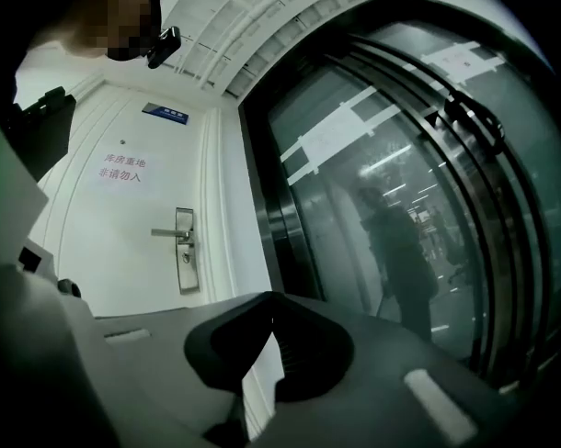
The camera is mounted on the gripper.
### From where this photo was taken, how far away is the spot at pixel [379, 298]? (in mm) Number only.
418

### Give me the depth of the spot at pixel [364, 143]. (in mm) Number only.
484

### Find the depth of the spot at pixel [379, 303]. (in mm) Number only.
415

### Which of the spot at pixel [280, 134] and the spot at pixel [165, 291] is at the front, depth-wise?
spot at pixel [165, 291]

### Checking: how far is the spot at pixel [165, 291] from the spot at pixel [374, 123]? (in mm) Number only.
1026

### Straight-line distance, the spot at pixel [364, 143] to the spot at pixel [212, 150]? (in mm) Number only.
752

